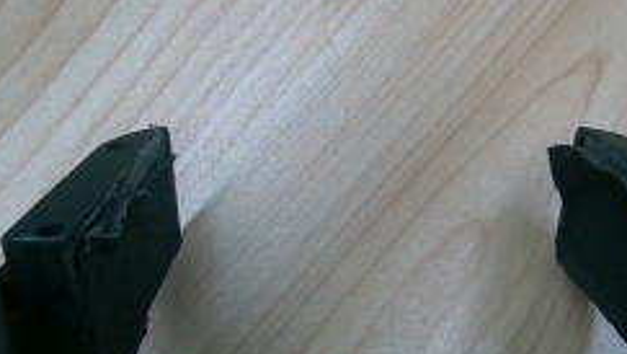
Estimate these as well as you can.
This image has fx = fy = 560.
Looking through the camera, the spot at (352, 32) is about 124 millimetres away.
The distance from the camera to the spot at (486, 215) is 104 millimetres.
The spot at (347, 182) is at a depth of 108 millimetres.
